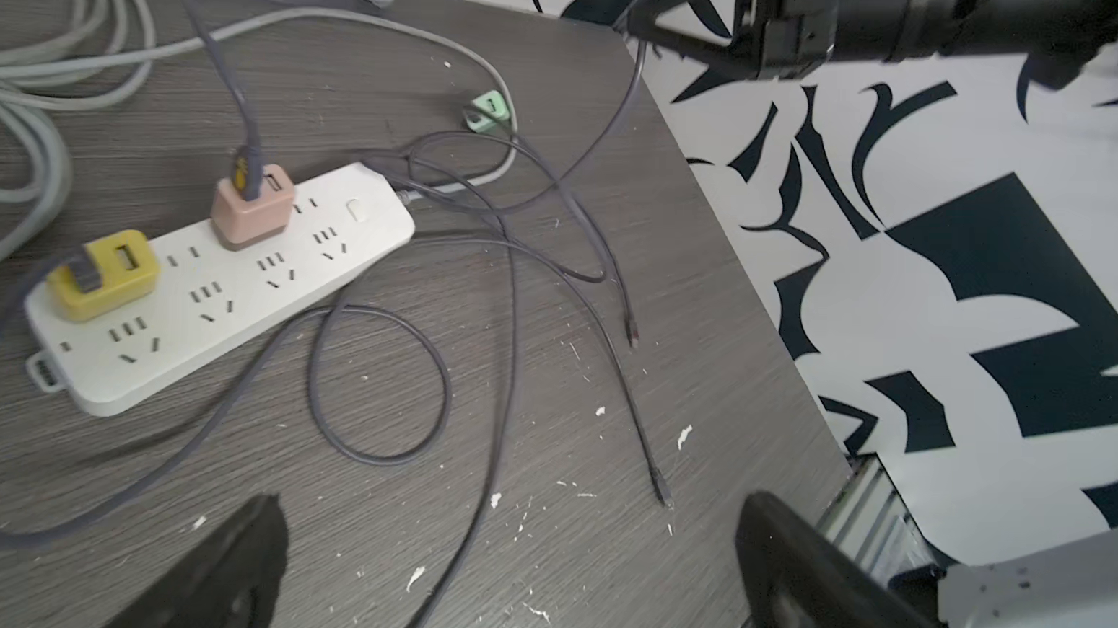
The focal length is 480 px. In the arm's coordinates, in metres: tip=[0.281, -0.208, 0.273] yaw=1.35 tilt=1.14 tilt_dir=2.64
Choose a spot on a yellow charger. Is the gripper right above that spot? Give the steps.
Yellow charger: at (105, 275)
Going straight down, the gripper lands at: (270, 575)
Gap right in the image ~ -0.117 m
Gap up in the image ~ 0.111 m
Image right, in the arm's axes = (cos(yaw), sin(yaw)) = (cos(1.35), sin(1.35)) = (0.219, 0.976)
Image up, in the arm's axes = (-sin(yaw), cos(yaw)) = (-0.976, 0.219)
Move = gap right * image right + gap up * image up = -0.117 * (0.219, 0.976) + 0.111 * (-0.976, 0.219) = (-0.134, -0.090) m
Goal = tip + move = (0.281, -0.208) + (-0.134, -0.090) = (0.147, -0.298) m
Distance to move = sqrt((-0.134)**2 + (-0.090)**2) = 0.161 m
Lined up (within 0.02 m)? 0.161 >= 0.02, so no
